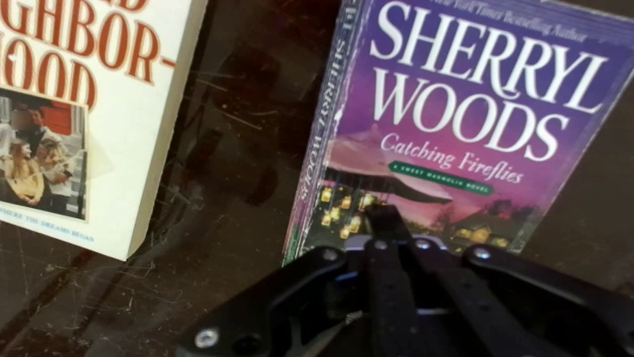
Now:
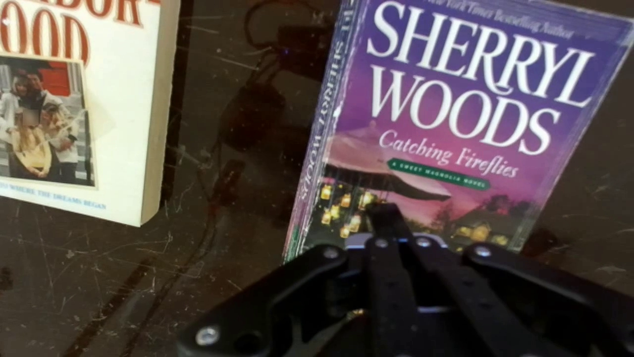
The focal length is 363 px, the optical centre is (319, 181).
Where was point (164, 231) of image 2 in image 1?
[147, 259]
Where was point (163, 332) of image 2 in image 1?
[134, 346]
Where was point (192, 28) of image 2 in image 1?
[201, 81]
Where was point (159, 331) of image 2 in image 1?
[130, 345]
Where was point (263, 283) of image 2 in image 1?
on the gripper
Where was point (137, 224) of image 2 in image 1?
[124, 258]
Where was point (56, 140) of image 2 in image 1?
[51, 173]
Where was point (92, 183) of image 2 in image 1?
[82, 217]
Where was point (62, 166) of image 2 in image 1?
[53, 198]
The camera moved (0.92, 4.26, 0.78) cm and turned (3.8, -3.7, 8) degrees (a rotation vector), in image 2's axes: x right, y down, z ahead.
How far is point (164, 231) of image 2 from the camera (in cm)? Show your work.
Same point in image 1: (147, 259)
Lens distortion: small
Without the rotation = (147, 259) rotated by (-3.8, 3.7, -8) degrees = (186, 304)
Shift in y = 304 - 231 = 73 px
Pixels from centre = 304 - 181 = 123 px
Depth = (focal length * move down - pixels from centre * move ahead) / shift = (363 * 4.26 - 123 * 0.78) / 73 = (1546.38 - 95.94) / 73 = 1450.44 / 73 = 19.9 cm
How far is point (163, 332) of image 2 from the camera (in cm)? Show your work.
Same point in image 1: (134, 346)
Lens distortion: small
Without the rotation = (134, 346) rotated by (-3.8, 3.7, -8) degrees = (183, 394)
Shift in y = 394 - 332 = 62 px
Pixels from centre = 394 - 181 = 213 px
Depth = (focal length * move down - pixels from centre * move ahead) / shift = (363 * 4.26 - 213 * 0.78) / 62 = (1546.38 - 166.14) / 62 = 1380.24 / 62 = 22.3 cm
